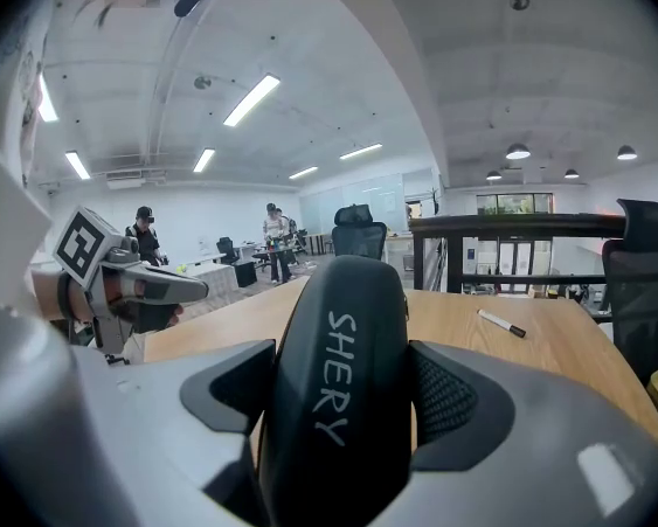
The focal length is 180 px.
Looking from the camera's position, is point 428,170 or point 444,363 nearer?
point 444,363

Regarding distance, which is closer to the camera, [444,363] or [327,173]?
[444,363]

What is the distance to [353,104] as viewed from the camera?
2873mm

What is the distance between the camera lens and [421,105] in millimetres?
1243

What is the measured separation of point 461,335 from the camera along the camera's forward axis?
0.327 meters

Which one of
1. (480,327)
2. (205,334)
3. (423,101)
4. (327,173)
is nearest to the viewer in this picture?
(480,327)

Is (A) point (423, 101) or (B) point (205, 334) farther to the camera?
(A) point (423, 101)

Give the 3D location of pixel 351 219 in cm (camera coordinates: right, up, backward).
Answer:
(19.2, 38.9, -149.7)

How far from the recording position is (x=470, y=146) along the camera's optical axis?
3.371 metres

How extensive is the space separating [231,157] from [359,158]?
3.840m

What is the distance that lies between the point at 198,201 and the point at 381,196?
545.3cm

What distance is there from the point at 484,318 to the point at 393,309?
1.513 feet

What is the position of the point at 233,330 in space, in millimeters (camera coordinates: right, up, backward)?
(-305, -212, -512)

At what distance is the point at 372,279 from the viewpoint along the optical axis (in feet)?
0.340

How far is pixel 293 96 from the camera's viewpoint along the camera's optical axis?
100.31 inches

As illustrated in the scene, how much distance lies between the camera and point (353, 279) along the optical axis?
0.102 meters

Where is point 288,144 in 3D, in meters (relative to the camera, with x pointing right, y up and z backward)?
(-1.168, 3.253, -4.222)

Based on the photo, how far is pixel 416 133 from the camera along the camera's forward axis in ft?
12.084

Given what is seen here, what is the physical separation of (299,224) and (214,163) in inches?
138.93

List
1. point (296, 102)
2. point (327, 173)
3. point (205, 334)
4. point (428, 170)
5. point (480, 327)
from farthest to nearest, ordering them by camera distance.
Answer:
point (327, 173) > point (428, 170) > point (296, 102) > point (205, 334) > point (480, 327)

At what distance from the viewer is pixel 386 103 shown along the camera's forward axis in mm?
2797

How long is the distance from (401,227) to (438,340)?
4905 millimetres

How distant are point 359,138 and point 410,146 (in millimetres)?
1521
